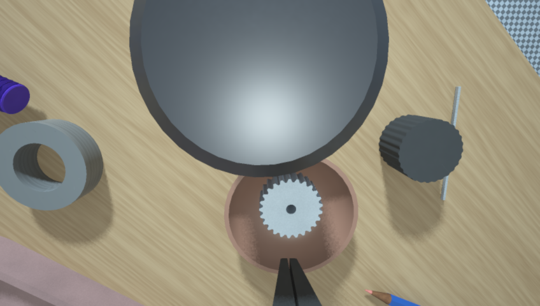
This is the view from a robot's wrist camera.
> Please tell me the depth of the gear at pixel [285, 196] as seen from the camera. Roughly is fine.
approximately 18 cm
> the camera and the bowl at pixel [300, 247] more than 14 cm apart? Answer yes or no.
yes
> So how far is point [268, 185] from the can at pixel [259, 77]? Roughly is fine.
approximately 13 cm
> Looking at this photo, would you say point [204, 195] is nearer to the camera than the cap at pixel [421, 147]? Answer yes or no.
no
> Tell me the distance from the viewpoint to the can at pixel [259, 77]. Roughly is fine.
approximately 5 cm
